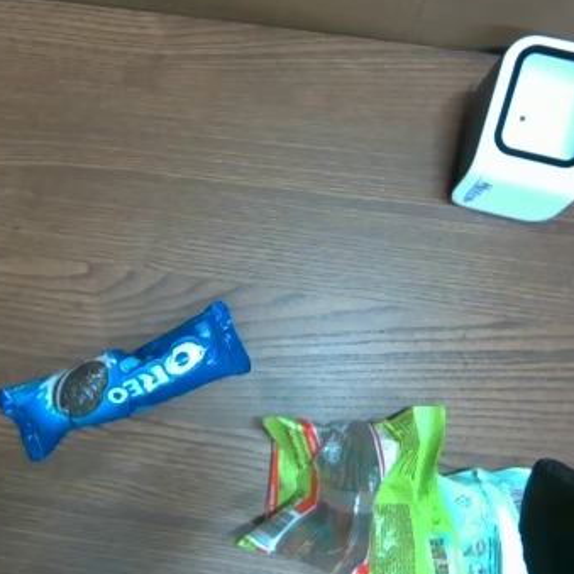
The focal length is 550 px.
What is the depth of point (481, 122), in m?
0.442
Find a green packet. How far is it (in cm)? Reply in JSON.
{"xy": [400, 529], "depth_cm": 40.4}
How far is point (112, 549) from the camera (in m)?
0.431
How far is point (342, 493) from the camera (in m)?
0.388
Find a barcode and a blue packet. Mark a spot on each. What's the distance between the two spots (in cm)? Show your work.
Barcode: pixel (264, 537), depth ≈ 39.5 cm
Blue packet: pixel (122, 381), depth ≈ 42.6 cm
Gap across the image ≈ 15.2 cm
Depth gap = 42.6 - 39.5 = 3.1 cm
Total distance = √(gap across the image² + depth gap²) = √(15.2² + 3.1²) = 15.5 cm
